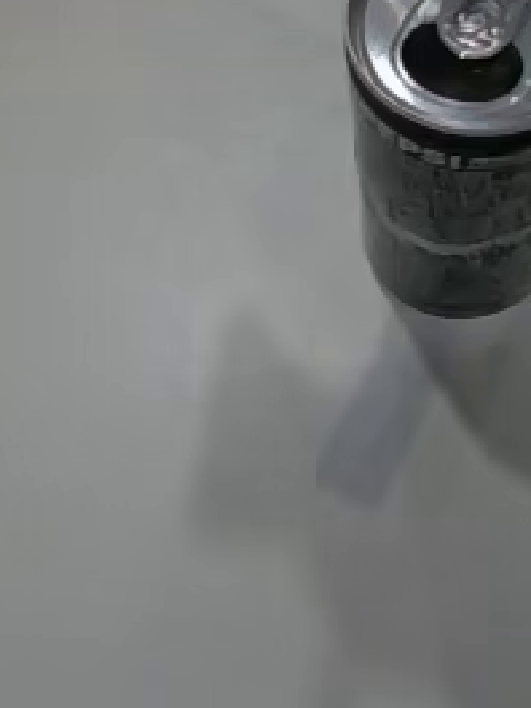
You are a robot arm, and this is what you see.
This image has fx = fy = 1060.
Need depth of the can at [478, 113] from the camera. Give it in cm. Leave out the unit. 19.3
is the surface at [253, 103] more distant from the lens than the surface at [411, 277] yep
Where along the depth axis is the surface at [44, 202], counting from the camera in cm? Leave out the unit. 31.4
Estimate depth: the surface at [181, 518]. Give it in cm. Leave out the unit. 28.0
